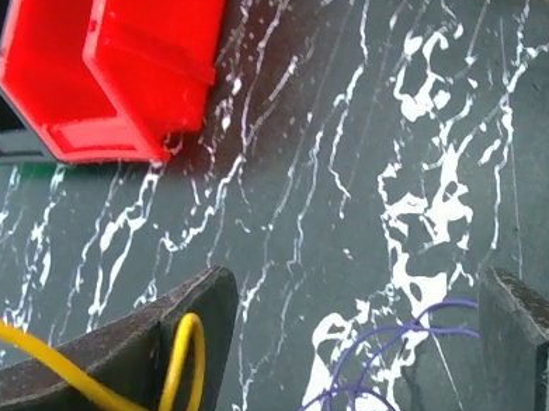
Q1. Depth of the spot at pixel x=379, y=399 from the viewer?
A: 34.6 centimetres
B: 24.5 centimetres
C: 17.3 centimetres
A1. B: 24.5 centimetres

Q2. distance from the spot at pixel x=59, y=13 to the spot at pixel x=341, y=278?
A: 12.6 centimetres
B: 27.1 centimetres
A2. B: 27.1 centimetres

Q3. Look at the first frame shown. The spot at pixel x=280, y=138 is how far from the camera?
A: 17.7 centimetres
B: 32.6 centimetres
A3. B: 32.6 centimetres

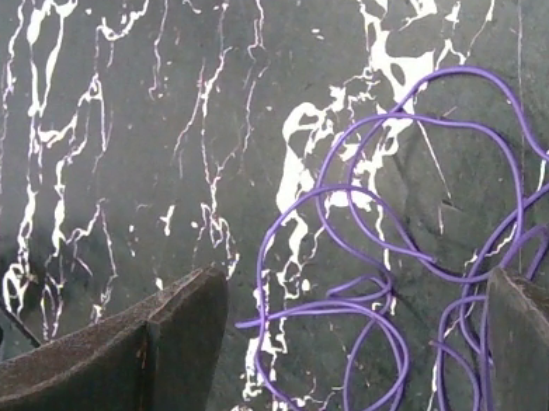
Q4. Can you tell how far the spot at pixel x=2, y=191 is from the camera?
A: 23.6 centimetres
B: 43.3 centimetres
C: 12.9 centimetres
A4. B: 43.3 centimetres

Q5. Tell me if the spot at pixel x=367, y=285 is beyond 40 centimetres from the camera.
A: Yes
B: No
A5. B: No

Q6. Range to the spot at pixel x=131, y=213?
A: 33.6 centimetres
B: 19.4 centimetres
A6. A: 33.6 centimetres

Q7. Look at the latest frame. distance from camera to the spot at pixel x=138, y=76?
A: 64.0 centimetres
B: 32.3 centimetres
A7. B: 32.3 centimetres

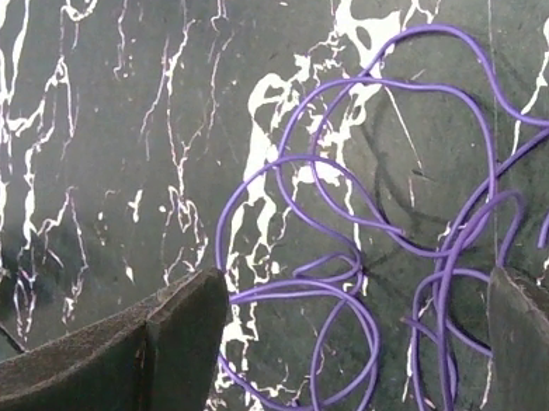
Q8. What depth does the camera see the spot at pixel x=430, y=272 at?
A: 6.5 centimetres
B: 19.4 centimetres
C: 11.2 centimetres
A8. B: 19.4 centimetres

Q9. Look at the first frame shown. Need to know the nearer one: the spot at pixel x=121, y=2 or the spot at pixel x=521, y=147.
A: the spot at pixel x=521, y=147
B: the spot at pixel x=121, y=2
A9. A: the spot at pixel x=521, y=147

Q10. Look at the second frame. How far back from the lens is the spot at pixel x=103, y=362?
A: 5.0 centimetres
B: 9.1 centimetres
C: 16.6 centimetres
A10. B: 9.1 centimetres

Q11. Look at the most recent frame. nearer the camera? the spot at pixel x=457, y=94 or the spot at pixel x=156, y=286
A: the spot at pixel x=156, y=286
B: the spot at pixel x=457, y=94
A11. B: the spot at pixel x=457, y=94

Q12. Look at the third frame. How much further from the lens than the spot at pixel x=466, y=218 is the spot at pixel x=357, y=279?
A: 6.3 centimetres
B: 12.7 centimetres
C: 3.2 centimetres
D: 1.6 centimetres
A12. C: 3.2 centimetres

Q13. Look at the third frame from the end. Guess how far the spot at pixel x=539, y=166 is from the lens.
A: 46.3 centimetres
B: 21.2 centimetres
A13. B: 21.2 centimetres

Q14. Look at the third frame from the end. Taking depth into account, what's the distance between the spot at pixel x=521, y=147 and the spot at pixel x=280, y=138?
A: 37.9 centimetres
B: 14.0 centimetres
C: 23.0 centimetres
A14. B: 14.0 centimetres

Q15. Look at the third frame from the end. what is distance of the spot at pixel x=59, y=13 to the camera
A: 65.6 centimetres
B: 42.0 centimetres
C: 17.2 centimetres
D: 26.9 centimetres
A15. B: 42.0 centimetres

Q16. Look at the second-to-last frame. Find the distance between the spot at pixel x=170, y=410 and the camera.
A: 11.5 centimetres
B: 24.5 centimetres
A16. A: 11.5 centimetres

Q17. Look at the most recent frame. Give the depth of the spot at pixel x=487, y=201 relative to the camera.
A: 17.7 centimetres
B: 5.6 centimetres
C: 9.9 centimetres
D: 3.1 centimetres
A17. A: 17.7 centimetres

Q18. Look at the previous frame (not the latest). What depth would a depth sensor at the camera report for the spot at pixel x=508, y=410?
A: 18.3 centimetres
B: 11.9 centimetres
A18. B: 11.9 centimetres

